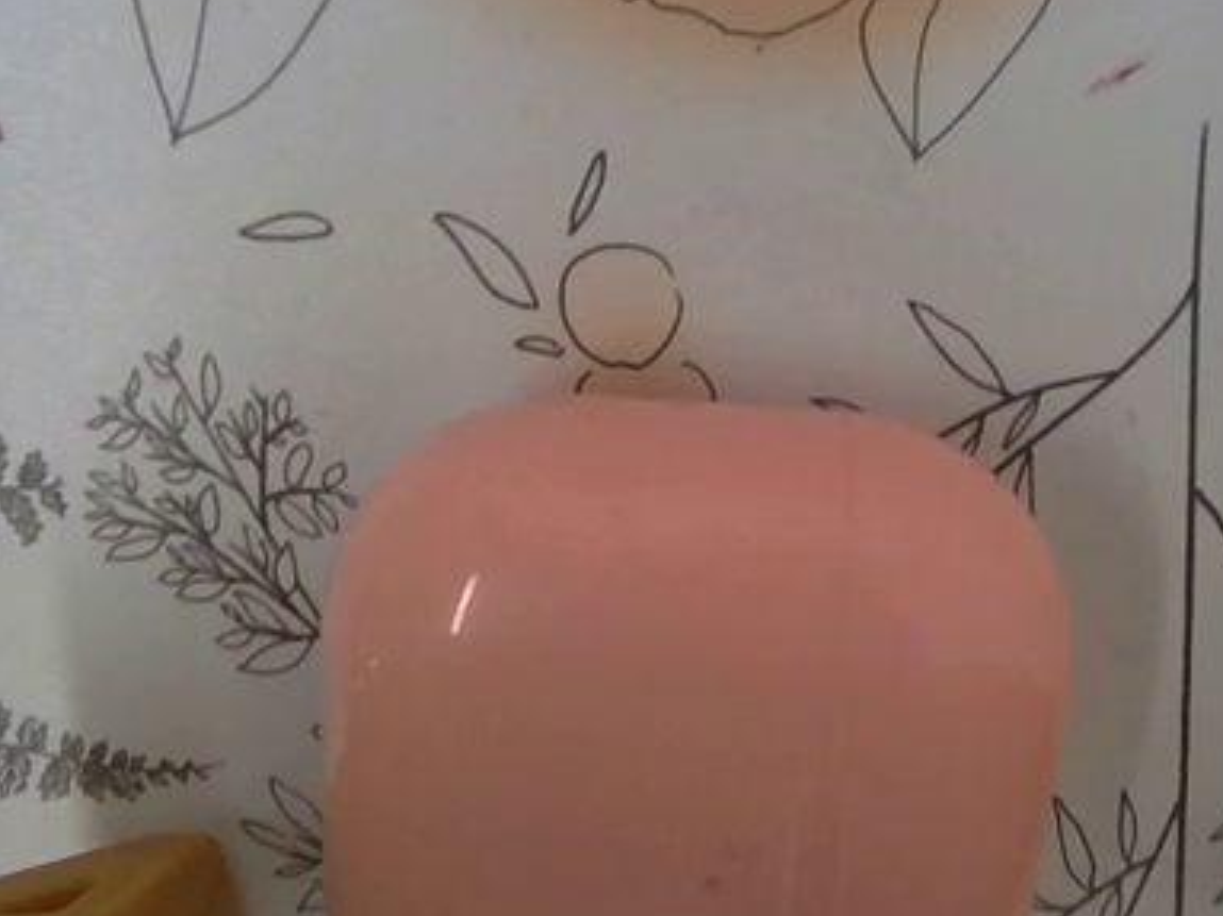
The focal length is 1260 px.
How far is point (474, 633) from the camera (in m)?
0.07
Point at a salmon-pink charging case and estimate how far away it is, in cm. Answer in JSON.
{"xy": [704, 678], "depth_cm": 6.8}
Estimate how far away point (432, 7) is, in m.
0.08
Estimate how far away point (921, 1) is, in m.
0.08
